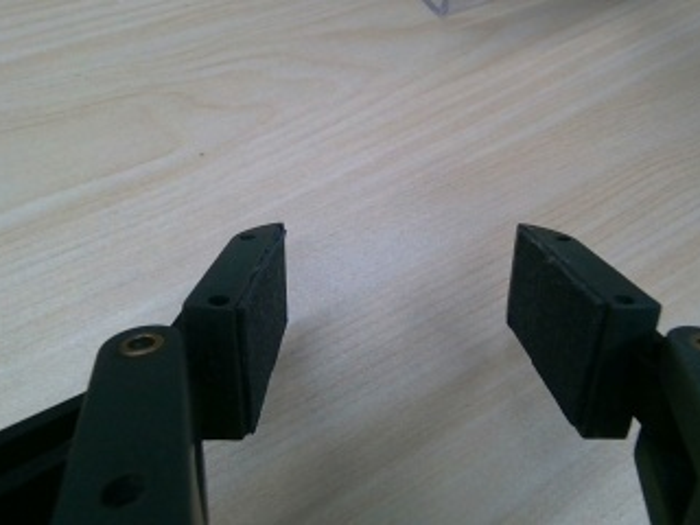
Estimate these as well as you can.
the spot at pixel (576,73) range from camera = 165 mm
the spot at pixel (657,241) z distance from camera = 132 mm
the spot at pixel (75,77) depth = 155 mm
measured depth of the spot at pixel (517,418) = 108 mm
